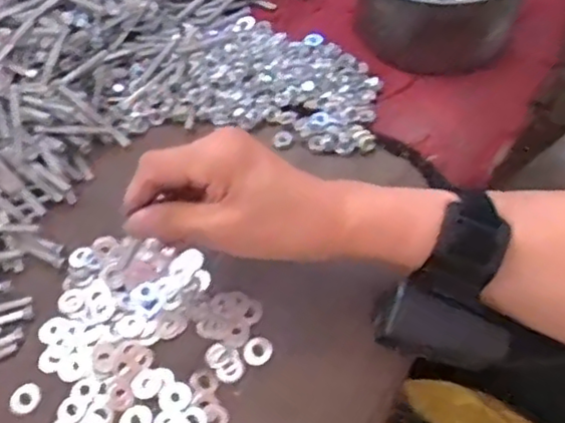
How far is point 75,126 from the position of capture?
0.484 metres

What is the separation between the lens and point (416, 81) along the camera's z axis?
54.2 cm

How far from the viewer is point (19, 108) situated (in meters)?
0.457

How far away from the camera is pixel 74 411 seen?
38.5 centimetres

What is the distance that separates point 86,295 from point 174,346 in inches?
2.75

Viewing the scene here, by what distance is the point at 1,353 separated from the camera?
402 millimetres

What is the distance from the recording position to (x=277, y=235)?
1.158 feet

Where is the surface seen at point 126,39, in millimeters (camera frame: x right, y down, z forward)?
(-132, -145, 522)

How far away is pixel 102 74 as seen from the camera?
489 millimetres

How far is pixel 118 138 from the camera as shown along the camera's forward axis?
19.57 inches

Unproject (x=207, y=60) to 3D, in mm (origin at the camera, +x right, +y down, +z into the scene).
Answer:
(-64, -126, 520)

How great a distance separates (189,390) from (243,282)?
3.10 inches

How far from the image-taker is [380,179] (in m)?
0.478

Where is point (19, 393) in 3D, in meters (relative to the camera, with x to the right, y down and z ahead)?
(-0.163, 0.111, 0.391)

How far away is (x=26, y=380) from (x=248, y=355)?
0.139 metres

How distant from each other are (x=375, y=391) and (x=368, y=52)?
0.287 m
